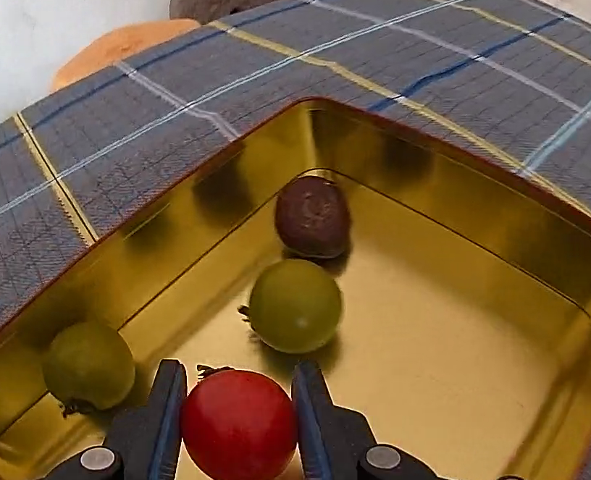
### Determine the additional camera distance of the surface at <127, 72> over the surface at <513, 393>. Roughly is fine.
22cm

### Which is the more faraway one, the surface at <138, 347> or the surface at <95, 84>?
the surface at <95, 84>

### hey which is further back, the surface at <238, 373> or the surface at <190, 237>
the surface at <190, 237>

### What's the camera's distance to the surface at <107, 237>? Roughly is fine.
16cm

